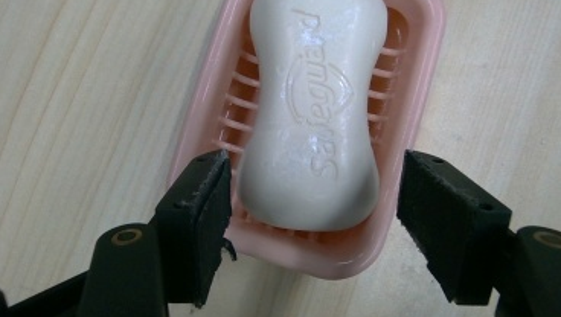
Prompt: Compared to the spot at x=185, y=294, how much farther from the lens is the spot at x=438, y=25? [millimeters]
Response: around 50 millimeters

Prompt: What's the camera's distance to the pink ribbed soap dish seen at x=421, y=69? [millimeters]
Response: around 123 millimeters

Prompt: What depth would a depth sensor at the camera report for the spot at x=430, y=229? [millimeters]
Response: around 82 millimeters

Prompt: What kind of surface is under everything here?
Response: A pale wood-grain surface

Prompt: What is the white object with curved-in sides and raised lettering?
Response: A bar of soap

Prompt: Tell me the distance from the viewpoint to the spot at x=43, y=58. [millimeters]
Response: around 164 millimeters

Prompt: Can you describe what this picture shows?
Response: A white bar of Safeguard soap sits in a pink ribbed dish on a light wood-grain surface, with two black gripper fingers on either side.

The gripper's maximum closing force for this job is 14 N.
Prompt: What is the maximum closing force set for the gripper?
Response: The maximum closing force is 14 N.

